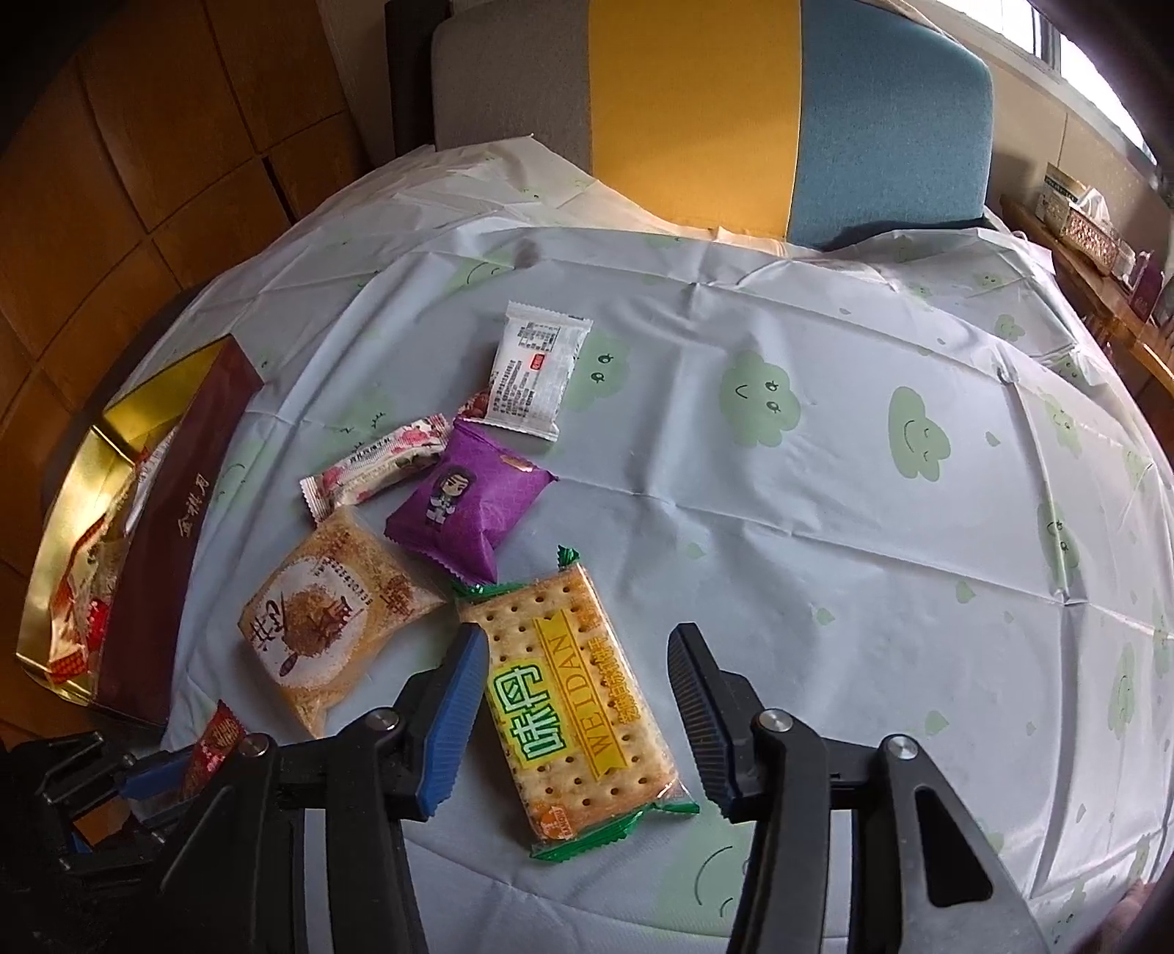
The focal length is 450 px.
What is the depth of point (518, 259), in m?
0.298
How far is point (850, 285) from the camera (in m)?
0.262
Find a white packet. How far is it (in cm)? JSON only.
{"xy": [540, 346], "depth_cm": 23.1}
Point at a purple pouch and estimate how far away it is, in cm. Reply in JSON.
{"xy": [478, 492], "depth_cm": 16.9}
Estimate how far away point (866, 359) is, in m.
0.225
